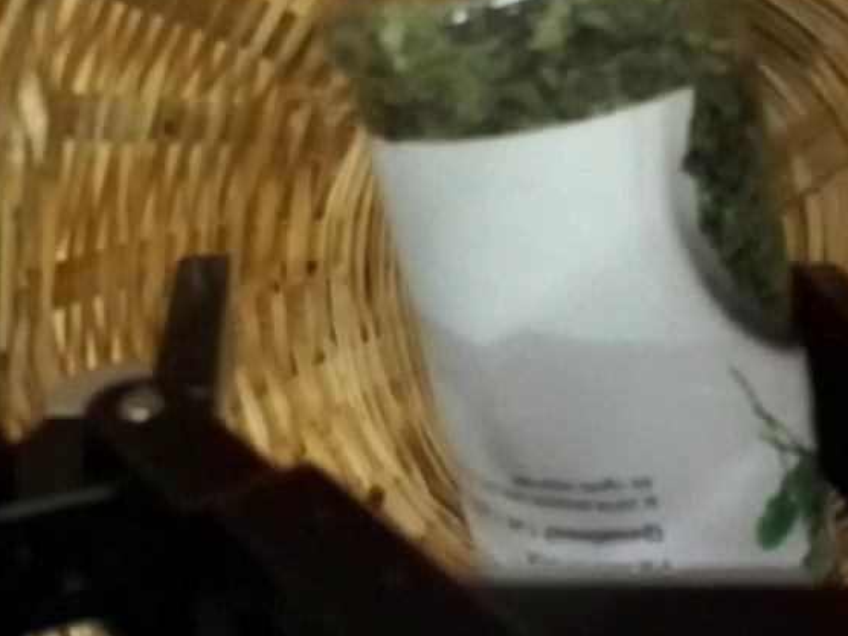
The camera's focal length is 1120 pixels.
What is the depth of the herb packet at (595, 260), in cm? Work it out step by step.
True size ≈ 4.6 cm
Edge pixels: (402, 288), (782, 234)
Apparent size = √((782 - 402)² + (288 - 234)²) = 384 px
Distance = focal length · true size / apparent size = 1120 · 4.6 / 384 = 13.4 cm
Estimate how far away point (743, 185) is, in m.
0.124
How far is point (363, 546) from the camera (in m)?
0.088
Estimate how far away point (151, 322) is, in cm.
15.9
